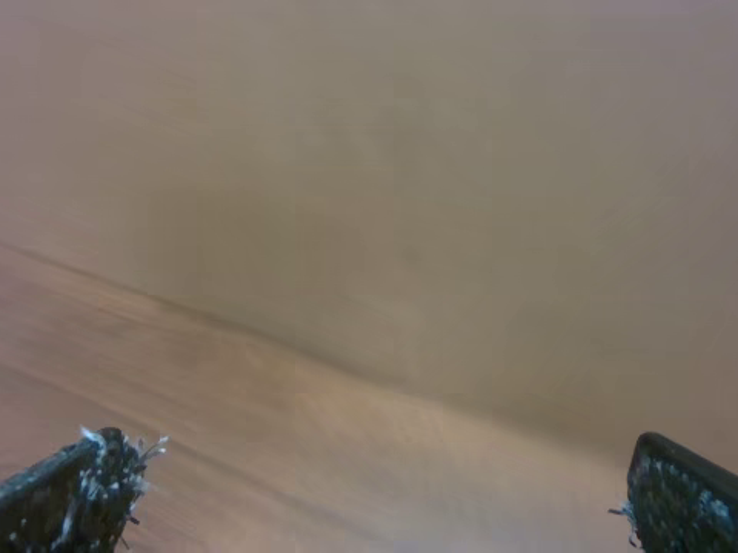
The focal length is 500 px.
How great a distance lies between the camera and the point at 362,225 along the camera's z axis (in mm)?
470

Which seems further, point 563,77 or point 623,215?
point 623,215

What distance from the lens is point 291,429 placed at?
0.541 meters

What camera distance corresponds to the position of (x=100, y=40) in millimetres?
487

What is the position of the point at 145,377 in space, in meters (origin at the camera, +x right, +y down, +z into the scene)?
(-0.268, 0.121, 0.609)

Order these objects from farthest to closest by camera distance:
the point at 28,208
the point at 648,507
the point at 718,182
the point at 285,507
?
the point at 28,208 > the point at 285,507 > the point at 718,182 > the point at 648,507

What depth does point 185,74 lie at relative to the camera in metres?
0.462

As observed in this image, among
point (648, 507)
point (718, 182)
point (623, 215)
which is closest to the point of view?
point (648, 507)

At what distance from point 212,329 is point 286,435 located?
0.203m

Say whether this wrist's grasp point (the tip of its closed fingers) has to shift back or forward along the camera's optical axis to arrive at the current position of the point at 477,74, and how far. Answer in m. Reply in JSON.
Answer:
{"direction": "forward", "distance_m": 0.247}

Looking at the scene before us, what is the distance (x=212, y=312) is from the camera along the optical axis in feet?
2.218

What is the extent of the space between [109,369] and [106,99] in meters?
0.318

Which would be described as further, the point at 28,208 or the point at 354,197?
the point at 28,208

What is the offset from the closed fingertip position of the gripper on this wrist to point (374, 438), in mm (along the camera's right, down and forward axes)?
(3, 137, 432)

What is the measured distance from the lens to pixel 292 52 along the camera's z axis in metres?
0.399

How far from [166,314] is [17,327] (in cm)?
19.9

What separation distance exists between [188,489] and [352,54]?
42.8cm

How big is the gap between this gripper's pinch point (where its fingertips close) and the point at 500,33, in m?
0.308

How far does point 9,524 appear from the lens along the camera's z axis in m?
0.064

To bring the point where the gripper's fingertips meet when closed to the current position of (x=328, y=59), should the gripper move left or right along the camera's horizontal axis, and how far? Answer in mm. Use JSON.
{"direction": "left", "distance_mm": 35}

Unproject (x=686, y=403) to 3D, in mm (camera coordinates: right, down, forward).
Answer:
(274, 109, 416)

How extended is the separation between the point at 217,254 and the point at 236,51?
0.249 meters

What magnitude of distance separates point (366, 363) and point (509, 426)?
0.175 metres

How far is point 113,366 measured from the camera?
62.6cm

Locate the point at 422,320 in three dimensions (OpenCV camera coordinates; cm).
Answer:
(5.4, 4.4, 50.6)

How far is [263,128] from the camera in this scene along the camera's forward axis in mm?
458

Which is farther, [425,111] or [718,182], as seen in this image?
[425,111]
